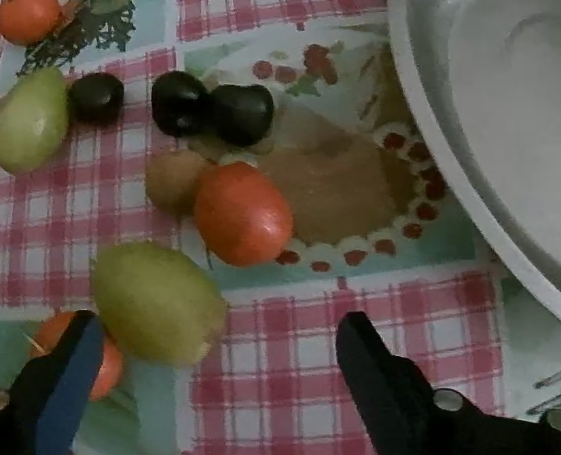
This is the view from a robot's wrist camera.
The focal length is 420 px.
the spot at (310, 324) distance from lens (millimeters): 154
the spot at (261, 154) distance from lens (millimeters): 171
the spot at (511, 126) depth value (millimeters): 161
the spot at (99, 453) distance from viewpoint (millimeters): 145
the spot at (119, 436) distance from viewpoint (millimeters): 147
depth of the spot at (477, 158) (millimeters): 158
